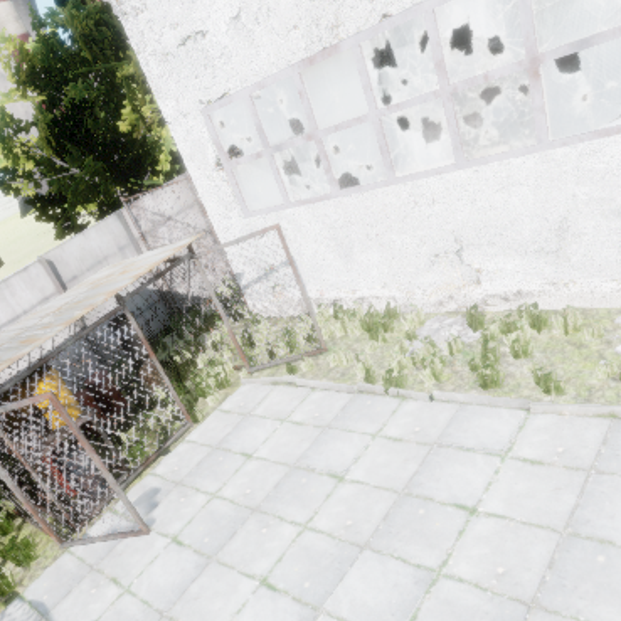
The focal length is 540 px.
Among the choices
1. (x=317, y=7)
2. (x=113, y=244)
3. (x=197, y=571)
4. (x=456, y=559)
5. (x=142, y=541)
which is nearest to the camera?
(x=456, y=559)

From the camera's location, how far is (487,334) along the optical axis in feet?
32.0

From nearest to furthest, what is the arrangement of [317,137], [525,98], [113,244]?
[317,137] < [525,98] < [113,244]

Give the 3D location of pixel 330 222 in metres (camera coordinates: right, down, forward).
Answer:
(0.36, -1.75, 11.92)

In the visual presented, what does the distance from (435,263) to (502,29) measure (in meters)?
5.84

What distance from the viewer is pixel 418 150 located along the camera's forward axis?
15727 millimetres

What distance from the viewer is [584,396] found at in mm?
7812

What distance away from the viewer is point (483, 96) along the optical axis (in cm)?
1438

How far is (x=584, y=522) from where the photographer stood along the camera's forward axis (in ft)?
19.5

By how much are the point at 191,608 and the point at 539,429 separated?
525 centimetres

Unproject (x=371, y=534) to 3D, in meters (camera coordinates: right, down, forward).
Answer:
(0.78, 2.90, 6.70)

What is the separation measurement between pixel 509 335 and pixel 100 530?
770cm

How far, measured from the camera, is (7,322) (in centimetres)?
1307

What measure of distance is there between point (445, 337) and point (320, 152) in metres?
4.33

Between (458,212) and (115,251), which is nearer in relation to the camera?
(458,212)

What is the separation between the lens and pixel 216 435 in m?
10.2

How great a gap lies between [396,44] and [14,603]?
19845mm

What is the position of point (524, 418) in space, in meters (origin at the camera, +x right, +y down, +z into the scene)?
(2.97, 1.56, 7.80)

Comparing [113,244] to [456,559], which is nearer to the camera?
[456,559]

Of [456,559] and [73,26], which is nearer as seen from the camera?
[456,559]

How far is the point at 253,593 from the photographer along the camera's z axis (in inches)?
252

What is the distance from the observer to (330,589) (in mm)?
6103

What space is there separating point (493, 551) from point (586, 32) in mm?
11527
